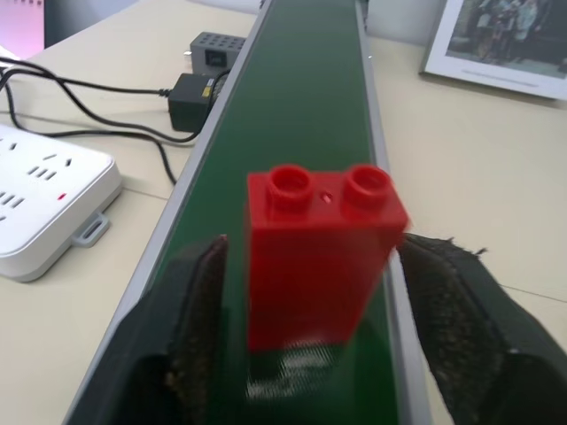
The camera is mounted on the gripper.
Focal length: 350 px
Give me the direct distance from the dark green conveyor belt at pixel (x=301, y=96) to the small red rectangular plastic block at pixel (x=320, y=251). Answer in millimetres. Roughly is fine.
160 millimeters

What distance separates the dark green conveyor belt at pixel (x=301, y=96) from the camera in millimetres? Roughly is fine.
220 millimeters

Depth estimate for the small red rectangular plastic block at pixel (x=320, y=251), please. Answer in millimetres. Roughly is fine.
82 millimeters

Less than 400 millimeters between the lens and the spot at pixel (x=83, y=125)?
Yes

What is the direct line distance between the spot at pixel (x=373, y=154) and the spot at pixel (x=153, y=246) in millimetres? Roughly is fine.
118 millimeters

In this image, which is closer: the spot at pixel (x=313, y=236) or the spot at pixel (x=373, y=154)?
The spot at pixel (x=313, y=236)

